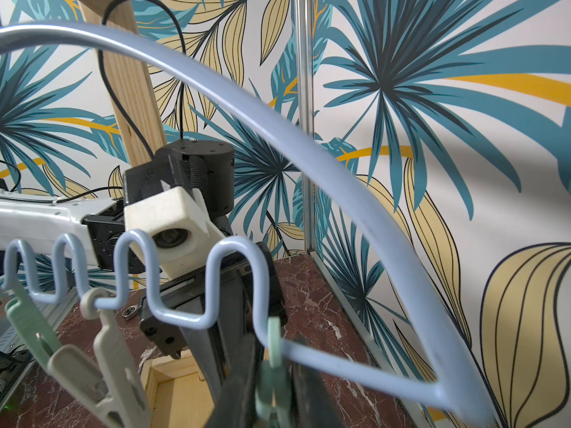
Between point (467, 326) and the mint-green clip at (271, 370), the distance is 14.0 in.
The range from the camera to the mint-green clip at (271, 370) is 2.9 in.
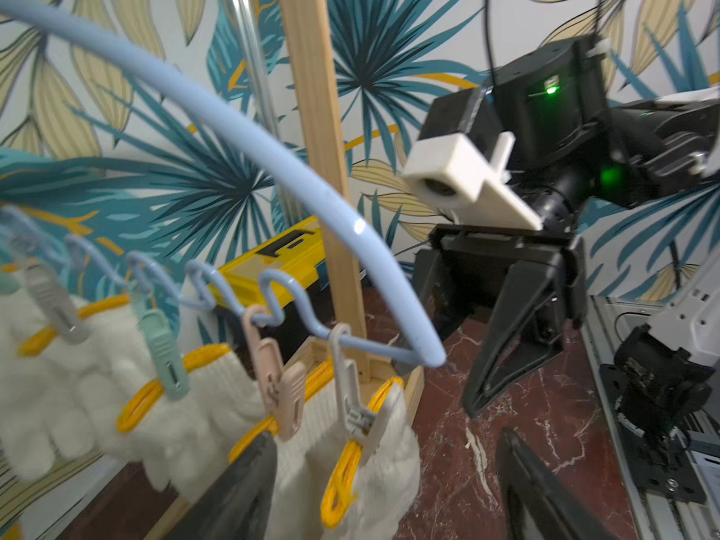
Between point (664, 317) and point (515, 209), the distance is 14.2 in.
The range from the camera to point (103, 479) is 20.0 in.
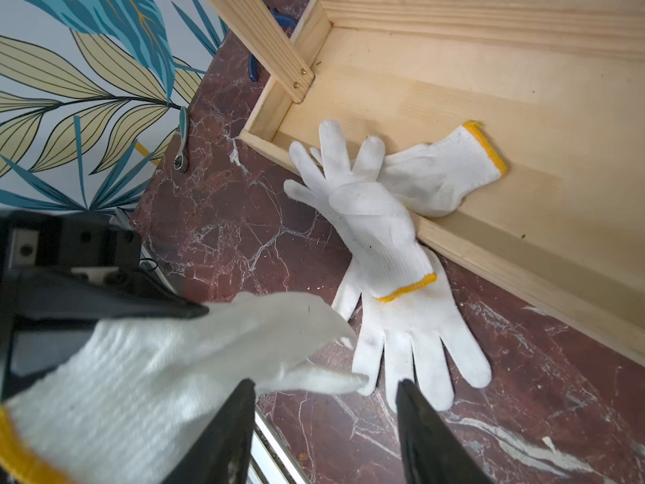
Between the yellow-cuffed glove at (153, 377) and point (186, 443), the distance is 1.2 in.
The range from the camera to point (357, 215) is 10.8 in.
